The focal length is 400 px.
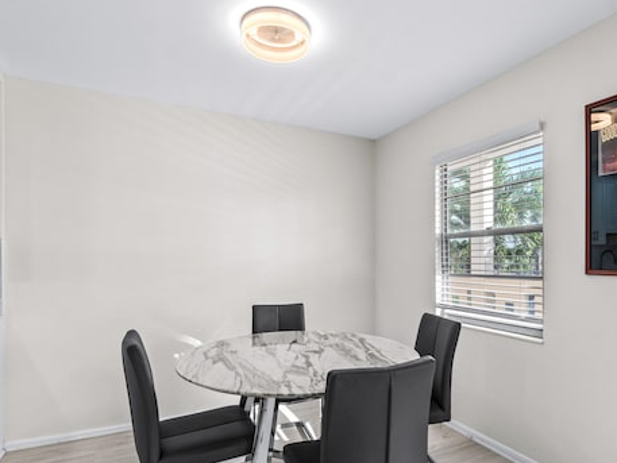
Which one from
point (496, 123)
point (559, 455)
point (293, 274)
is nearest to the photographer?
point (559, 455)

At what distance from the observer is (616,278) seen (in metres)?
1.87

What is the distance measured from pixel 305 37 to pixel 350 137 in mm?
1946

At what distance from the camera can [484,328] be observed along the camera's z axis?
2.66m

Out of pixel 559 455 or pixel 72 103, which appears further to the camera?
pixel 72 103

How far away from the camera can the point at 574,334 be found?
205 centimetres

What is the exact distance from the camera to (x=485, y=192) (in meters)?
2.79

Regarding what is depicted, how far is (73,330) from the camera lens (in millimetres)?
2982

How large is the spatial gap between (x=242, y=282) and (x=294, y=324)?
2.39ft

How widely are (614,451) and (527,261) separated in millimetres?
1101

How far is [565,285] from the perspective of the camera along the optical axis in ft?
6.98

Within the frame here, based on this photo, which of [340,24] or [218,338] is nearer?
[340,24]

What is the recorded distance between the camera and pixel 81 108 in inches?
122

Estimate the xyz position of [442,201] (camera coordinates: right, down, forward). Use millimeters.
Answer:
(1113, -241, 3208)

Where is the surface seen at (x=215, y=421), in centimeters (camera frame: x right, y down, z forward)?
(-46, 95, 199)

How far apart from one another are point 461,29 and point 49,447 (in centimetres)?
372

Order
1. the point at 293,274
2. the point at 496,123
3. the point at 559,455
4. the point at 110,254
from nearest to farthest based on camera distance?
the point at 559,455 → the point at 496,123 → the point at 110,254 → the point at 293,274

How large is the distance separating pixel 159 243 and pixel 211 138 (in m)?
0.96

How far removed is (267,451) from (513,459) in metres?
1.65

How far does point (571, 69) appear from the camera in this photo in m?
2.14

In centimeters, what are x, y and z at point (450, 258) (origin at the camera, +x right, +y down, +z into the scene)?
(116, 22, 312)

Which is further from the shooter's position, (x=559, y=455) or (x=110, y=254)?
(x=110, y=254)

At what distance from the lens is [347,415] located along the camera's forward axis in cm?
127
